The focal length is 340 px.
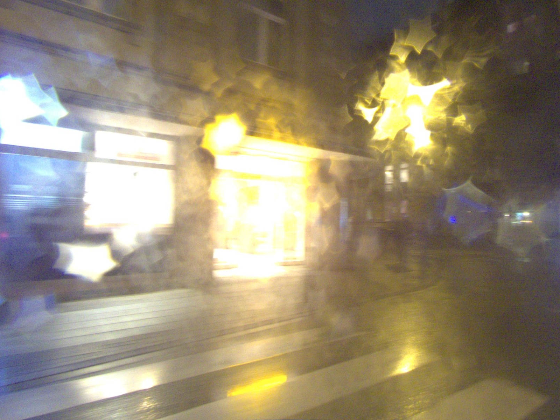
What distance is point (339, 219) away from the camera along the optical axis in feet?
32.6

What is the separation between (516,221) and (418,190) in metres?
8.32

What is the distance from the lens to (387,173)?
1449 inches

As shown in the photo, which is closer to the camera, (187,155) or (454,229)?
(187,155)

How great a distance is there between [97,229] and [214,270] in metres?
2.52

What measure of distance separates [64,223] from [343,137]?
28.6ft

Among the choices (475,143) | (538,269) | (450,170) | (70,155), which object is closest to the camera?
(70,155)

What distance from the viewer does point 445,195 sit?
30.0 metres

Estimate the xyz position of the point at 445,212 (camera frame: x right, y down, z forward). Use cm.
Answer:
(1205, 17, 2481)

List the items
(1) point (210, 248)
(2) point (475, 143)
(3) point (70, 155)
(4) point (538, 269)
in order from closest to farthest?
(3) point (70, 155), (1) point (210, 248), (4) point (538, 269), (2) point (475, 143)

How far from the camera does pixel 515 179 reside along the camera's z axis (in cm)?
2531

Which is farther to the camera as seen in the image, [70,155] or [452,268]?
[452,268]

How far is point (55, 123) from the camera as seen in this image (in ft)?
20.3

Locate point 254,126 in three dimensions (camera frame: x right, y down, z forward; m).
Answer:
(-0.51, -1.62, 7.04)

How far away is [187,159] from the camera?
7399 mm

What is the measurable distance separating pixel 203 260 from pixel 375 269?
15.6 feet

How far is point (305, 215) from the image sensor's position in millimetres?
9761

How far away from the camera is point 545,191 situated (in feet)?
78.0

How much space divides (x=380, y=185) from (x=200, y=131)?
32.1m

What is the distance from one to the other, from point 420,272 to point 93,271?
25.7 ft

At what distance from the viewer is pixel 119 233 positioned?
22.2 ft

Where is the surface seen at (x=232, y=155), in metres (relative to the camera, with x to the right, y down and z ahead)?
(-1.18, -1.33, 8.75)

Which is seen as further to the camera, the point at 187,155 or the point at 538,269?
the point at 538,269
